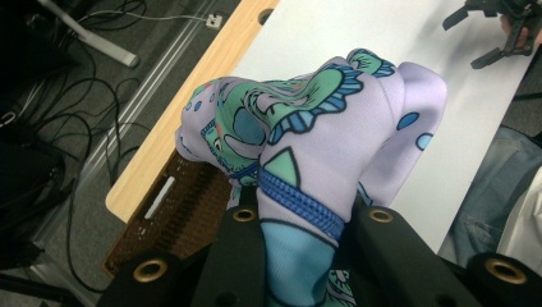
Distance of the cloth at (320, 134) from camera < 11 cm? Answer in JSON. -> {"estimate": true}
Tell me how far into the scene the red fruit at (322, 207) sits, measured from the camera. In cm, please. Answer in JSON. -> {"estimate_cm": null}
